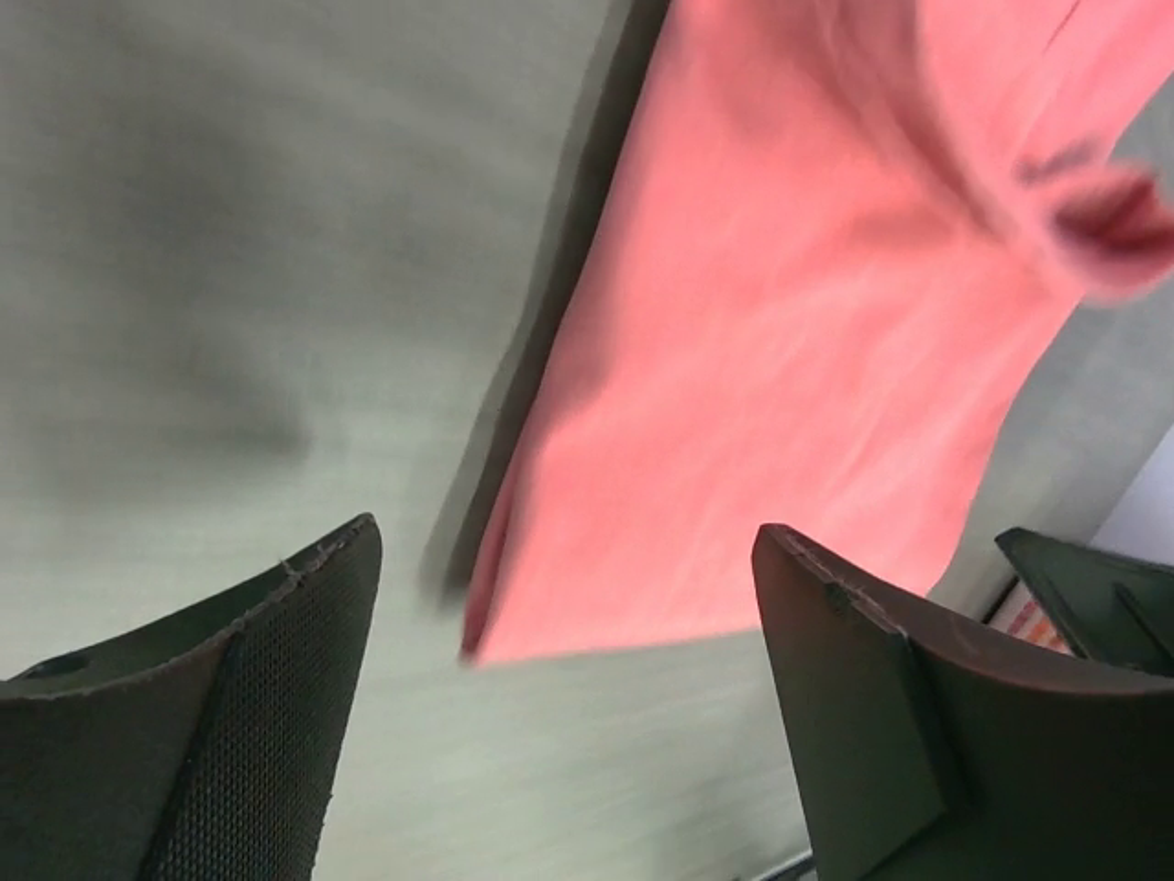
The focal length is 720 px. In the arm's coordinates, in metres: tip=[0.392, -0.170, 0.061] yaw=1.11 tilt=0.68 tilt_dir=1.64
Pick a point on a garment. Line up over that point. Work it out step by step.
Garment: pixel (870, 200)
Where the gripper would land: (465, 436)
Offset right in the picture: about 0.116 m
Offset up in the picture: about 0.049 m
Picture right, in the arm's axes = (cos(yaw), sin(yaw)) = (cos(1.11), sin(1.11)) = (0.445, 0.896)
Picture up, in the arm's axes = (-sin(yaw), cos(yaw)) = (-0.896, 0.445)
Move = offset right * picture right + offset up * picture up = 0.116 * (0.445, 0.896) + 0.049 * (-0.896, 0.445) = (0.008, 0.126) m
New position = tip + move = (0.392, -0.170) + (0.008, 0.126) = (0.400, -0.044) m
Length of the move = sqrt(0.008^2 + 0.126^2) = 0.126 m
Already lined up (within 0.02 m)? 0.126 >= 0.02, so no
